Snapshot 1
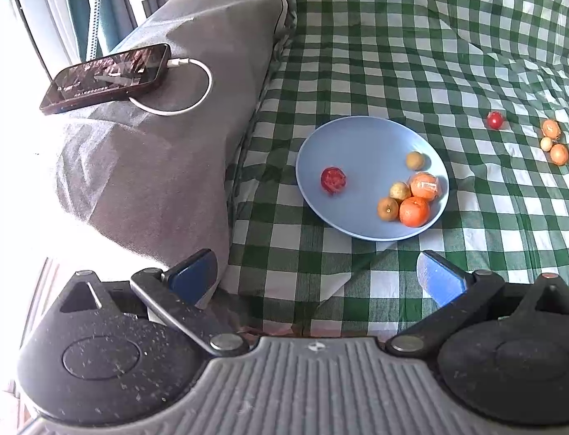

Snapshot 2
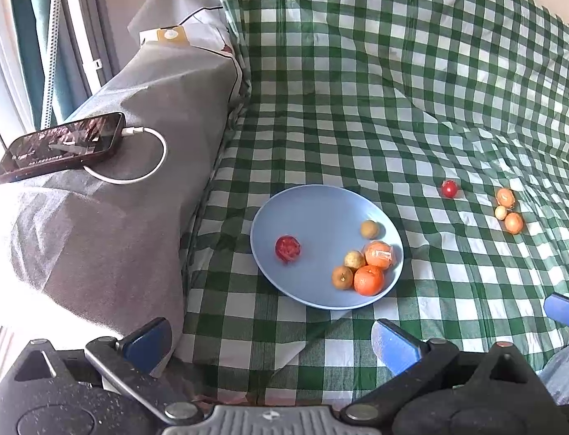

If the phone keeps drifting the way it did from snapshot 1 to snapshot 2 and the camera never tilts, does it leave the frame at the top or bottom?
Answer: bottom
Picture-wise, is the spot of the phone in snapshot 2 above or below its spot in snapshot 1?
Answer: below
